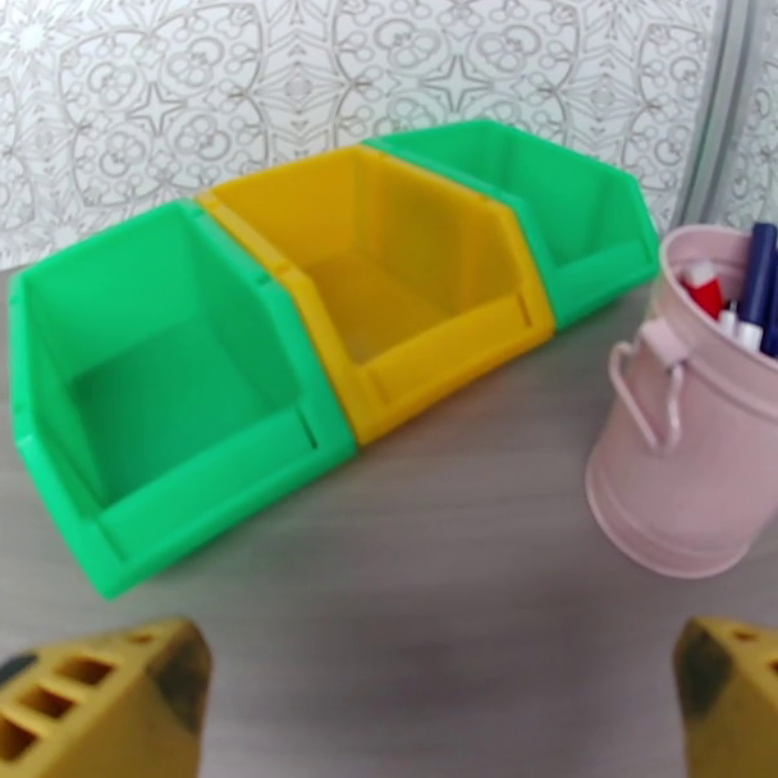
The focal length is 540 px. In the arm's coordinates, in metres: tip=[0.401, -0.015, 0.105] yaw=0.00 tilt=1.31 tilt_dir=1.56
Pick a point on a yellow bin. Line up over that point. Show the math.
Yellow bin: at (408, 271)
Where the gripper would land: (446, 739)
Error right in the picture ~ -0.024 m
Error up in the picture ~ 0.260 m
Picture right, in the arm's axes = (cos(yaw), sin(yaw)) = (cos(0.00), sin(0.00)) = (1.000, 0.000)
Picture up, in the arm's axes = (-sin(yaw), cos(yaw)) = (0.000, 1.000)
Move = error right * picture right + error up * picture up = -0.024 * (1.000, 0.000) + 0.260 * (0.000, 1.000) = (-0.024, 0.260) m
Goal = tip + move = (0.401, -0.015) + (-0.024, 0.260) = (0.377, 0.245) m
Distance to move = sqrt((-0.024)**2 + 0.260**2) = 0.261 m
Lined up already (within 0.02 m)? 0.261 >= 0.02, so no
